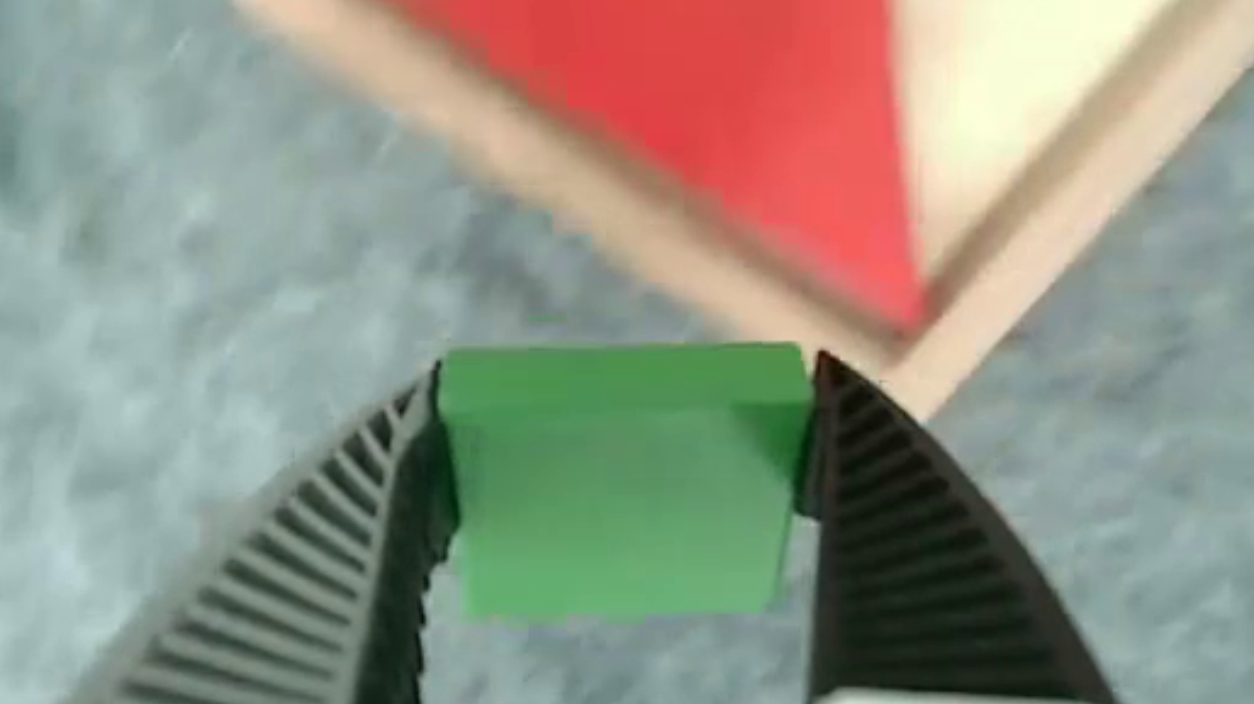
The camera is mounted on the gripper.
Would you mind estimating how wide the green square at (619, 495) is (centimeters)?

Looks like 3.8 cm.

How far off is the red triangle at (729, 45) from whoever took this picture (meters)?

0.153 m.

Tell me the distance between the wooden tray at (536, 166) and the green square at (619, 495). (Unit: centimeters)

Looks like 5.5 cm.

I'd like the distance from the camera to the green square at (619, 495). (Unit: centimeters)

Estimated at 12.3 cm.

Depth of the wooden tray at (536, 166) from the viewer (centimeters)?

The wooden tray at (536, 166) sits about 15.9 cm away.

